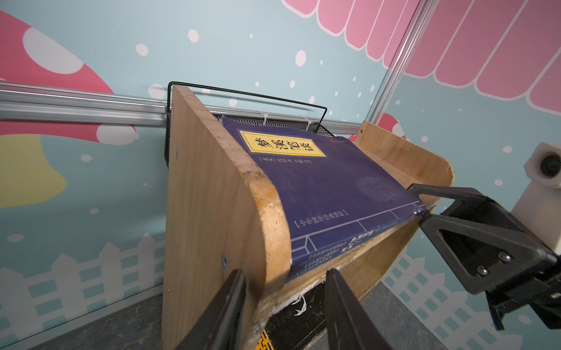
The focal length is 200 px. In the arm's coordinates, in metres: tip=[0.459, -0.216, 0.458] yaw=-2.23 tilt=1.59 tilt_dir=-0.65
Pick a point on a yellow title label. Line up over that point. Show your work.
Yellow title label: at (283, 145)
Spot straight below the gripper: (282, 282)
Offset right in the image ~ -0.004 m
Offset up in the image ~ 0.128 m
Image right, in the arm's axes = (cos(yaw), sin(yaw)) = (cos(-2.23), sin(-2.23)) = (-0.612, -0.790)
Image up, in the arm's axes = (-sin(yaw), cos(yaw)) = (0.790, -0.612)
Move = offset right * image right + offset up * image up = -0.004 * (-0.612, -0.790) + 0.128 * (0.790, -0.612) = (0.104, -0.075) m
New position = tip + move = (0.459, -0.216) + (0.104, -0.075) = (0.563, -0.291) m
Length of the move = sqrt(0.104**2 + (-0.075)**2) = 0.128 m
Lined up before the move (within 0.02 m)? 0.128 >= 0.02, so no
